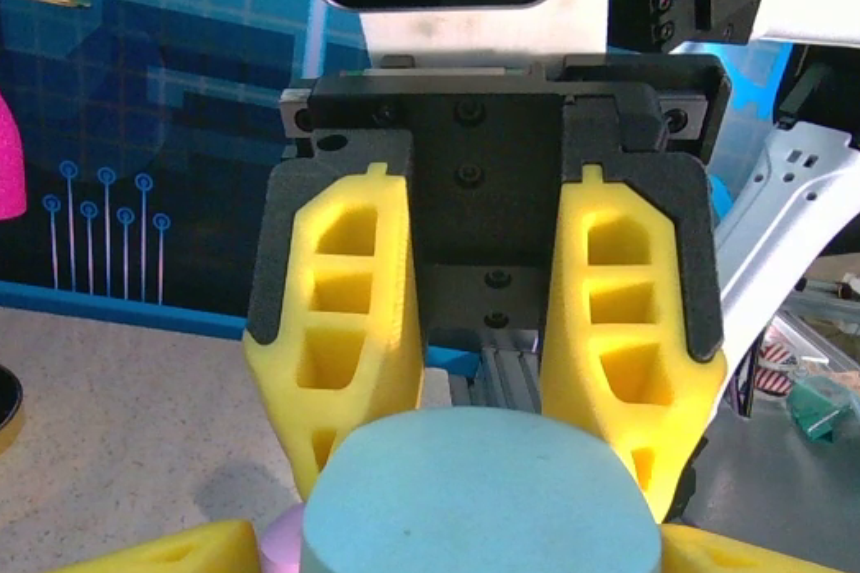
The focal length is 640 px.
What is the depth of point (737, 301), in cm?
37.9
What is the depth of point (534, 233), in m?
0.15
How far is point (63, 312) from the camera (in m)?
0.67
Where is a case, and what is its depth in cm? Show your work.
Pixel: (480, 563)
Endpoints: (302, 563), (660, 563)
Apparent size = 660 - 302 = 358 px
Physical size ~ 3.5 cm
Distance from the camera = focal length * physical size / apparent size = 640 * 3.5 / 358 = 6.3 cm
